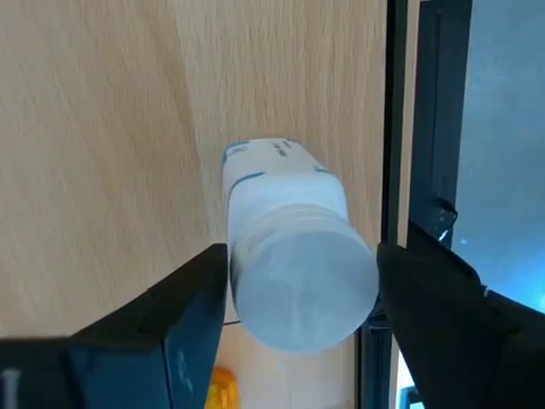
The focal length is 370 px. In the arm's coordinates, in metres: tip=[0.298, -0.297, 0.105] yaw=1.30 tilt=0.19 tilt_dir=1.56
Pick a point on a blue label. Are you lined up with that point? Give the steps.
Blue label: pixel (276, 186)
Going straight down, the gripper lands at: (300, 265)
Gap right in the picture ≈ -0.006 m
Gap up in the picture ≈ 0.023 m
Picture right, in the arm's axes = (cos(yaw), sin(yaw)) = (cos(1.30), sin(1.30)) = (0.267, 0.964)
Picture up, in the arm's axes = (-sin(yaw), cos(yaw)) = (-0.964, 0.267)
Move = gap right · picture right + gap up · picture up = -0.006 · (0.267, 0.964) + 0.023 · (-0.964, 0.267) = (-0.024, 0.000) m
Goal = tip + move = (0.298, -0.297) + (-0.024, 0.000) = (0.274, -0.297) m
Length of the move = √((-0.024)² + 0.000²) = 0.024 m
Lined up (within 0.02 m)? 0.024 ≥ 0.02, so no
